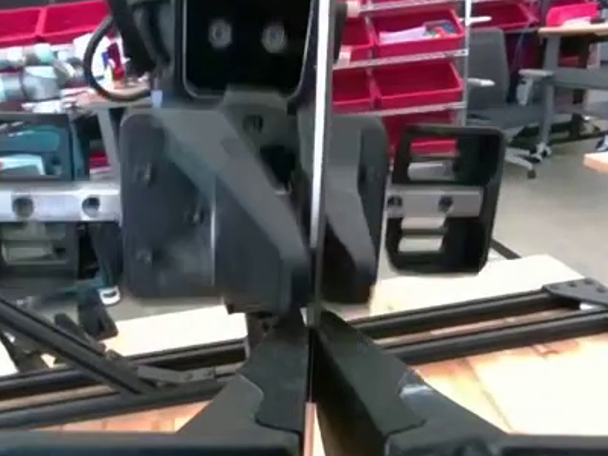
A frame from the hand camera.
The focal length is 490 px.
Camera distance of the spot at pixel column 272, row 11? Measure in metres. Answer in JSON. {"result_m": 0.174}
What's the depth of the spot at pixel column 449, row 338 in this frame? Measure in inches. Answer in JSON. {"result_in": 20.5}
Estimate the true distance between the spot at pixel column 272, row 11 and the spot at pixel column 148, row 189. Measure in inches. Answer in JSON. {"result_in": 3.2}
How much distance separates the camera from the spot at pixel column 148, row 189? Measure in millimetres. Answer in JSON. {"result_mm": 141}
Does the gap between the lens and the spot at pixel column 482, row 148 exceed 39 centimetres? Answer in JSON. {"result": false}
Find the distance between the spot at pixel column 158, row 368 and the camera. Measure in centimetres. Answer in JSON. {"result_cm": 47.8}
